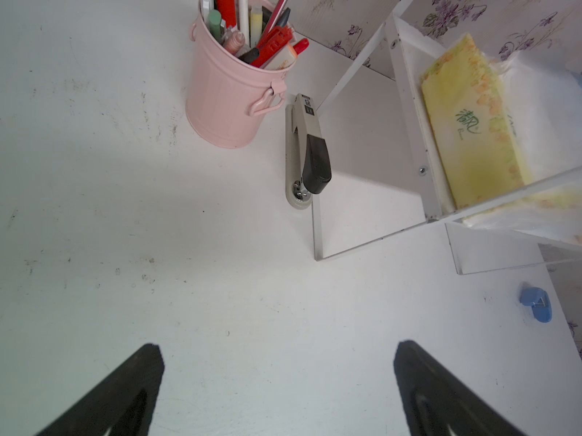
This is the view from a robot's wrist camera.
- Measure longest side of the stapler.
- approx. 0.143 m
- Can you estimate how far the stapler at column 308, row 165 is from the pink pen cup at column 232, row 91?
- approx. 0.108 m
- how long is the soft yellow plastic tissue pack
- approx. 0.111 m
